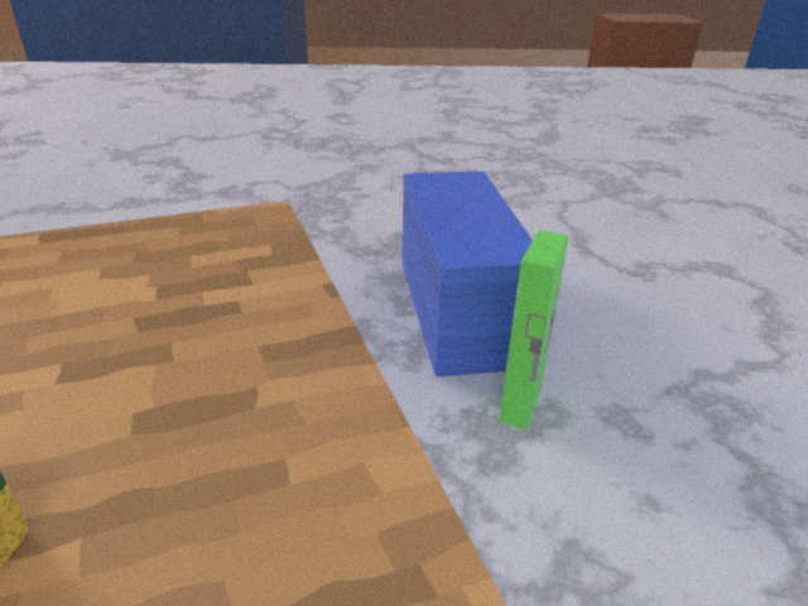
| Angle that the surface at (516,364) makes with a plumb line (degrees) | 0 |
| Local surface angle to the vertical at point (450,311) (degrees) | 0 |
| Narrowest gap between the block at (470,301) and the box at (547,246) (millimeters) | 9 |
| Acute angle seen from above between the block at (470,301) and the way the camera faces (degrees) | 9 |
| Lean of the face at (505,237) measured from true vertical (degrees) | 90 |
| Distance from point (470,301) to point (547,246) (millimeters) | 48 |
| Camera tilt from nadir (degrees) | 57 |
